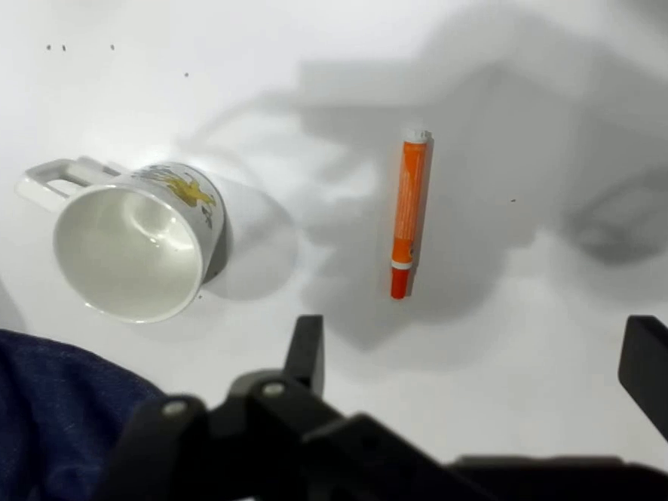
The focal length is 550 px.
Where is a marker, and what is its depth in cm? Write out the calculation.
Location: (410, 204)
Endpoints: (394, 298), (418, 130)
Size in the image = sqrt((418 - 394)**2 + (298 - 130)**2) = 170 px
Physical size ~ 12.8 cm
Depth = focal length * physical size / size in the image = 550 * 12.8 / 170 = 41.4 cm
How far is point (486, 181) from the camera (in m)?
0.407
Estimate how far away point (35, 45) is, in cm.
37.2
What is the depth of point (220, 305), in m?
0.454
